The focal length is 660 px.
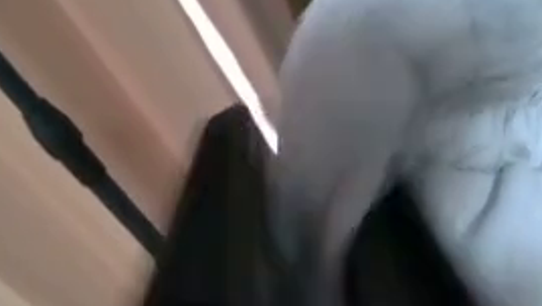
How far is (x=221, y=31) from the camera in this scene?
0.73 meters

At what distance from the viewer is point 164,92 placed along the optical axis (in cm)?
79.3

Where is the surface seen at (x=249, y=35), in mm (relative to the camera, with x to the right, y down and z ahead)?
(-26, -132, 744)

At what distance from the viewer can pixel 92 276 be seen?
95.2cm

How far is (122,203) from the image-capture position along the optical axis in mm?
623

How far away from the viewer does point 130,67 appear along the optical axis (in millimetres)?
766

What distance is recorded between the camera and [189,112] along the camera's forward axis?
82.1 cm

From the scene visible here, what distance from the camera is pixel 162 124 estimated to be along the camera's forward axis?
0.84m

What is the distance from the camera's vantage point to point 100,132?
2.607ft

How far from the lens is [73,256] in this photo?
0.92 m
